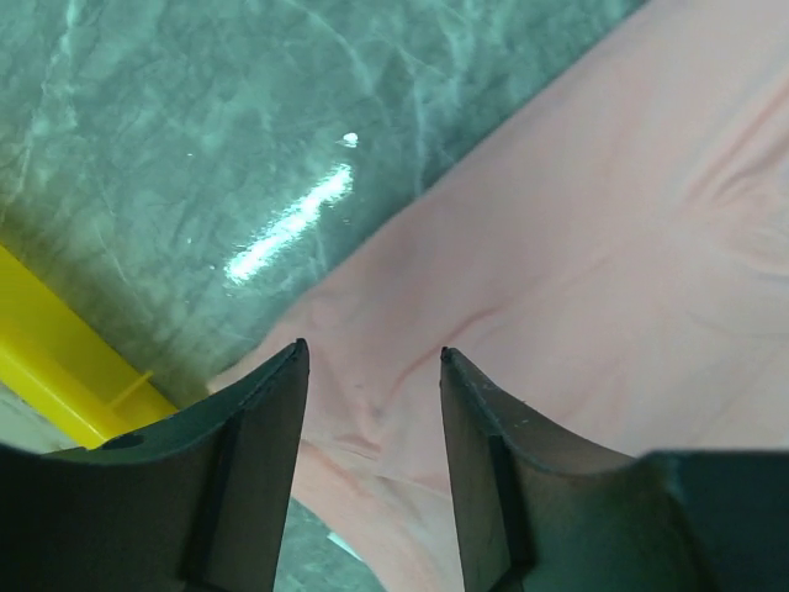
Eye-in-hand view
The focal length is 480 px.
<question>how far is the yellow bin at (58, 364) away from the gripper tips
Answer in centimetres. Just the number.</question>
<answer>12</answer>
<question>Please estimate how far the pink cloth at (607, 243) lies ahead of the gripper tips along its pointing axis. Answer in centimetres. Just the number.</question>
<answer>8</answer>
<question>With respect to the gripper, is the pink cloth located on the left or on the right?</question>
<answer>right</answer>
